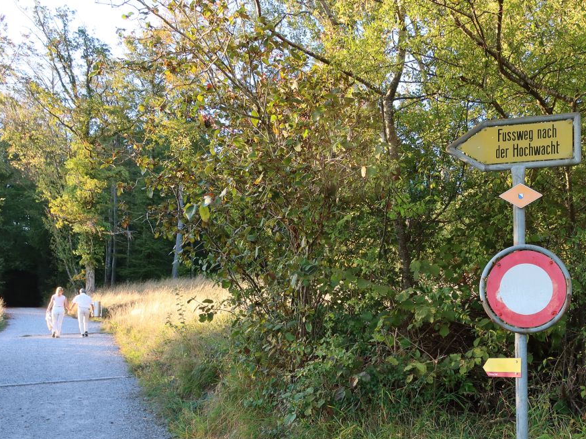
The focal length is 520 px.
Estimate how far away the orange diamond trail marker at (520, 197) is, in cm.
296.5
